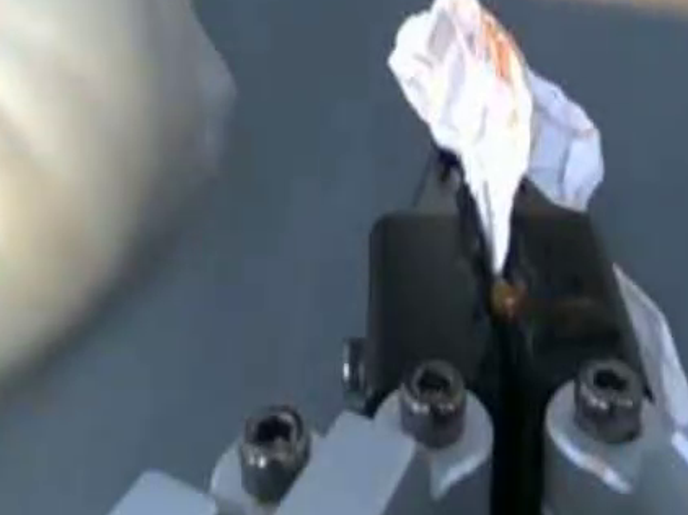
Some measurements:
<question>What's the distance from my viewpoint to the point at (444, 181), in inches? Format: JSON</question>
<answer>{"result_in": 5.1}</answer>
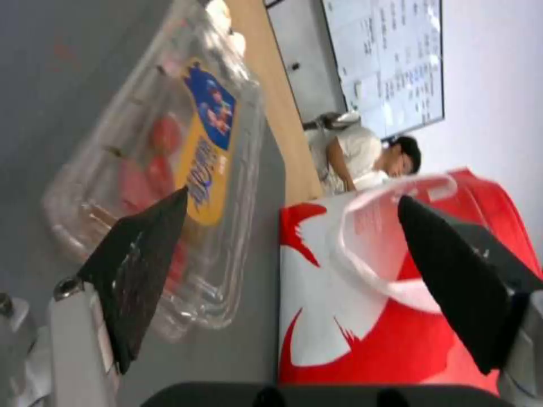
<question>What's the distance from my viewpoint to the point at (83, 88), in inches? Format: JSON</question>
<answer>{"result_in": 6.7}</answer>
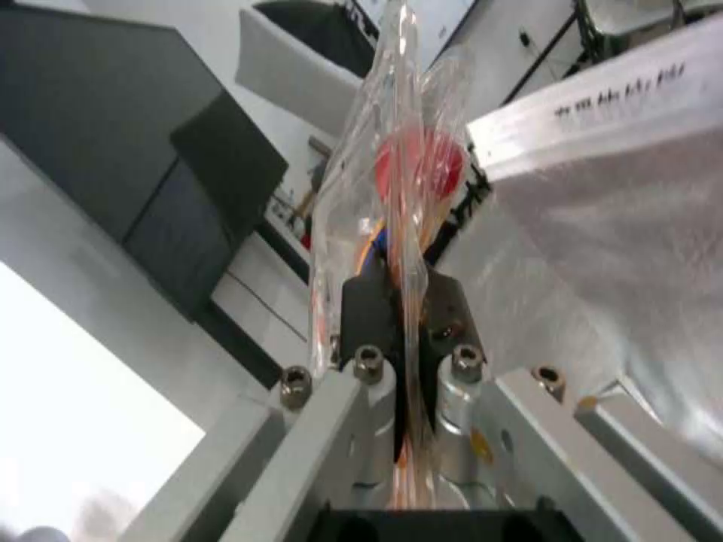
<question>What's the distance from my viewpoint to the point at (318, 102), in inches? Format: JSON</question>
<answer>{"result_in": 63.4}</answer>
